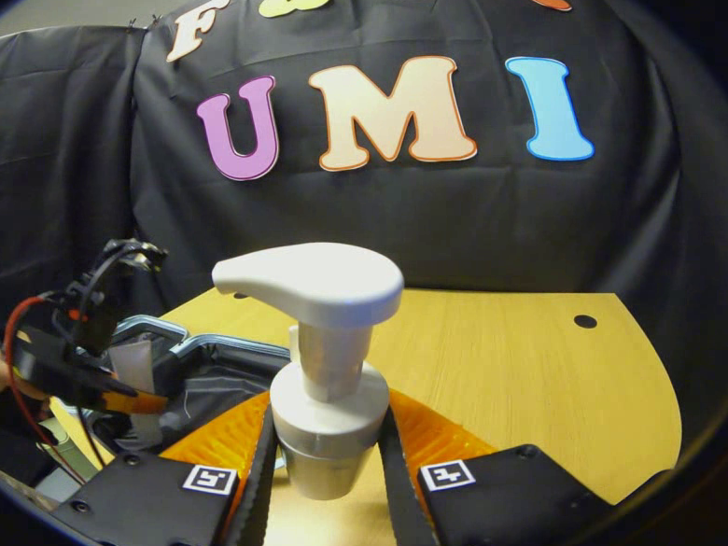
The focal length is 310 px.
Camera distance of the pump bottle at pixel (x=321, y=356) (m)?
0.087 m

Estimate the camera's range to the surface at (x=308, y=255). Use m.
0.090 m

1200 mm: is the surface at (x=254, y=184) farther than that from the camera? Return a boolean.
false

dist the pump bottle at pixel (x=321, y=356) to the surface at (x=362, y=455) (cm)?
6.7 cm

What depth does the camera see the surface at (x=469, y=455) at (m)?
0.081 m

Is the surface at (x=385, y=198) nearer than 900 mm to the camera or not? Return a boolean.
true

